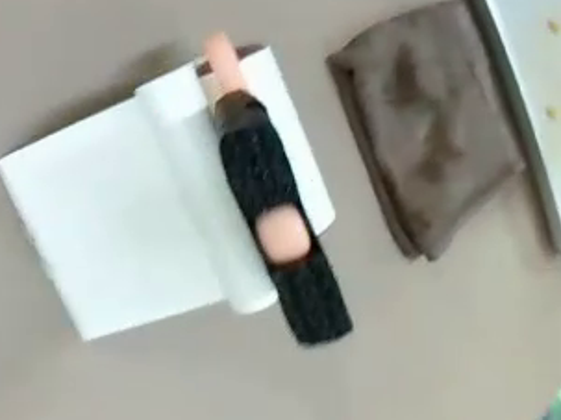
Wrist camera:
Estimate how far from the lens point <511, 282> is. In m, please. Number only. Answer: 0.584
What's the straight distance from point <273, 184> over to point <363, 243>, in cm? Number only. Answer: 25.8
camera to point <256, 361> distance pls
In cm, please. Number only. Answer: 39.8
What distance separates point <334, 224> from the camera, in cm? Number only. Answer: 44.5
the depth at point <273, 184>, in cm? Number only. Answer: 21.3
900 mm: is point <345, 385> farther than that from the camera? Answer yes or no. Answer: no
